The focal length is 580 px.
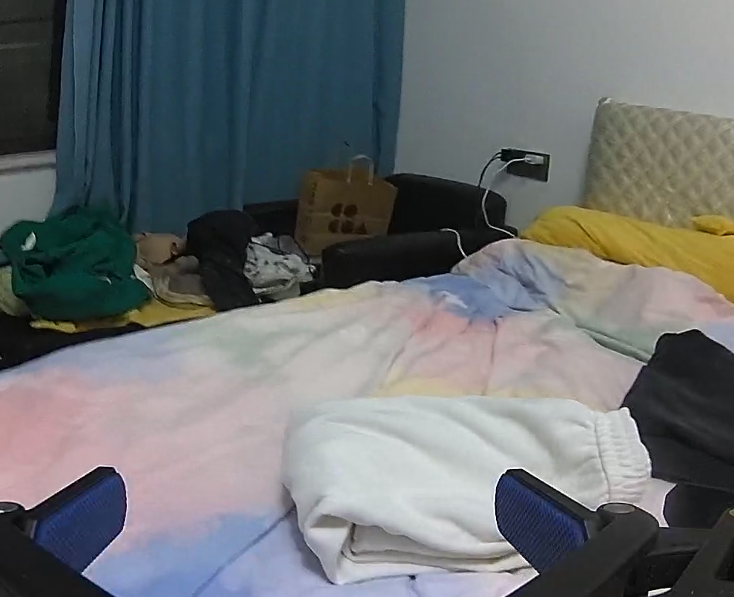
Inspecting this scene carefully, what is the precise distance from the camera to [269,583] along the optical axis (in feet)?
1.59

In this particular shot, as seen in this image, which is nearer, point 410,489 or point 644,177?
point 410,489

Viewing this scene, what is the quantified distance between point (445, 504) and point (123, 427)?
0.43 meters

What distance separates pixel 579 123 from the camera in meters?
1.73

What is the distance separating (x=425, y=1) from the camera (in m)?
2.12

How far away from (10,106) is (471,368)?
1.80 metres

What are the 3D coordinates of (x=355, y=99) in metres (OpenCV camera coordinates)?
(-0.036, -0.822, 2.283)

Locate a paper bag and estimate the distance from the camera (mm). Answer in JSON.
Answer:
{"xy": [346, 204], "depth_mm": 2071}

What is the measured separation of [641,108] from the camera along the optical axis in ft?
5.01

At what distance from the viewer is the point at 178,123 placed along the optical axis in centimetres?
190.5

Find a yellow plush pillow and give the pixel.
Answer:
(685, 261)

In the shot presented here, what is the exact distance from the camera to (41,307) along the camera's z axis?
4.588 ft

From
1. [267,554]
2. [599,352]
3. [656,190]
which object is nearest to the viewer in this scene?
[267,554]

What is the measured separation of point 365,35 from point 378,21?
0.285ft

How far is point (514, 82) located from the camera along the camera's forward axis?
1.90m

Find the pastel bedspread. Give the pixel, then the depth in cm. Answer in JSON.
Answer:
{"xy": [122, 416], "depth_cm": 72.9}

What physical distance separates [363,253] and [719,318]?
3.071 ft

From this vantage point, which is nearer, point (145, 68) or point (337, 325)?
point (337, 325)

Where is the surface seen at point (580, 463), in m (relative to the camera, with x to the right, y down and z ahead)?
(0.222, 0.165, 0.547)

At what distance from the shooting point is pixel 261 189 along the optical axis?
215.9 cm
